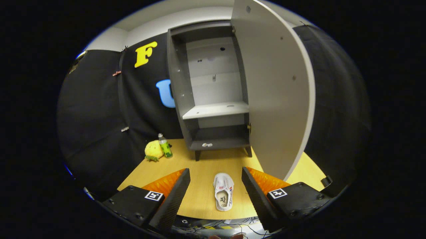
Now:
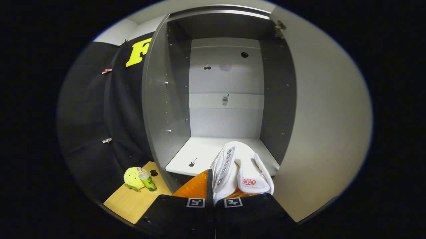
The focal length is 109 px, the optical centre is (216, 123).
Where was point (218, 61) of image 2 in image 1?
[206, 55]
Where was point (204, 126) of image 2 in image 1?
[203, 96]
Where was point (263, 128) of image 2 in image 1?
[243, 93]
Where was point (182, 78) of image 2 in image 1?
[185, 68]
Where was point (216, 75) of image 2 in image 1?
[206, 64]
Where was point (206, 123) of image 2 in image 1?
[204, 95]
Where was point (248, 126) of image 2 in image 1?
[232, 93]
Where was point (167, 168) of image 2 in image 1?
[185, 116]
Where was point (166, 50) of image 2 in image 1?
[175, 53]
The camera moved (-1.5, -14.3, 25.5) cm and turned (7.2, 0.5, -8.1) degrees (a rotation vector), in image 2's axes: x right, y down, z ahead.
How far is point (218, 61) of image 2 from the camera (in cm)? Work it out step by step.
Same point in image 1: (206, 55)
Lens distortion: too large to triangulate
Depth by eye ≈ 43.0 cm
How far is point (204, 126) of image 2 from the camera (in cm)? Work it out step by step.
Same point in image 1: (203, 96)
Lens distortion: too large to triangulate
Depth by eye ≈ 53.3 cm
